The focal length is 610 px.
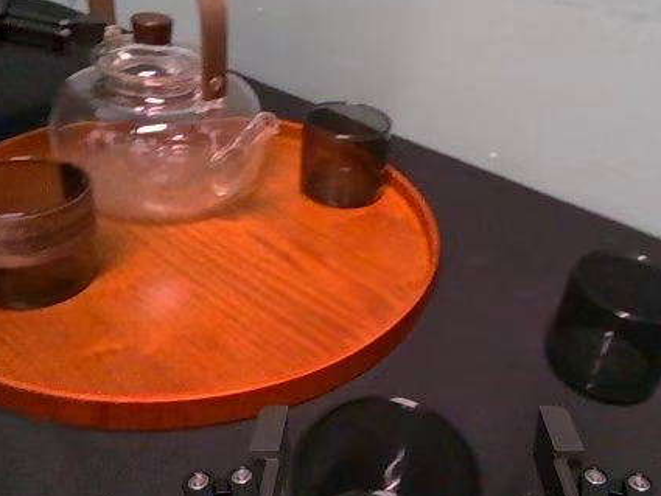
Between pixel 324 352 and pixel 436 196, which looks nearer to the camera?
pixel 324 352

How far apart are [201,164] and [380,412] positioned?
0.728 ft

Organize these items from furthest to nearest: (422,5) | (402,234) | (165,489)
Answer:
(422,5) > (402,234) > (165,489)

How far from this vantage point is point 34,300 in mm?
339

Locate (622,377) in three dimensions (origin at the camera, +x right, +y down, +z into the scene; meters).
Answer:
(0.153, 0.068, 0.308)

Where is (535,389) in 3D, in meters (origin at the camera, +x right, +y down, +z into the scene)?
(0.111, 0.077, 0.322)

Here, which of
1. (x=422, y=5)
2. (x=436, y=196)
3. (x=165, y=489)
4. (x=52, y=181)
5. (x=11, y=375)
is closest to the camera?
(x=165, y=489)

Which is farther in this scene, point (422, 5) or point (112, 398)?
point (422, 5)

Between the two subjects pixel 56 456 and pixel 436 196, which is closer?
pixel 56 456

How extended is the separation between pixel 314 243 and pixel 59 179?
15.8 cm

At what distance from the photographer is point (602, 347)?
30.7 cm

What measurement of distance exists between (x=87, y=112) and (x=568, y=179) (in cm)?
38.3

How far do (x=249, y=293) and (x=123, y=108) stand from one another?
14.0 cm

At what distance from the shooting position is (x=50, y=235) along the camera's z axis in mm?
320

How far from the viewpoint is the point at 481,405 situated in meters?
0.310

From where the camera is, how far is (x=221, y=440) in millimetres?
282

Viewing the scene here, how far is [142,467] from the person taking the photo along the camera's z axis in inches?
10.60

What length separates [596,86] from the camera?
47.8 cm

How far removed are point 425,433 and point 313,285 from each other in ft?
0.506

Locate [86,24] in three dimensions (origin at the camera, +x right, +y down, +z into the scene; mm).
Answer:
(-160, -148, 418)

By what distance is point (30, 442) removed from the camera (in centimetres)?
27.7

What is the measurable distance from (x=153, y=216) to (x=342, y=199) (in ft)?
0.438

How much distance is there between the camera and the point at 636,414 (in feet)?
1.017
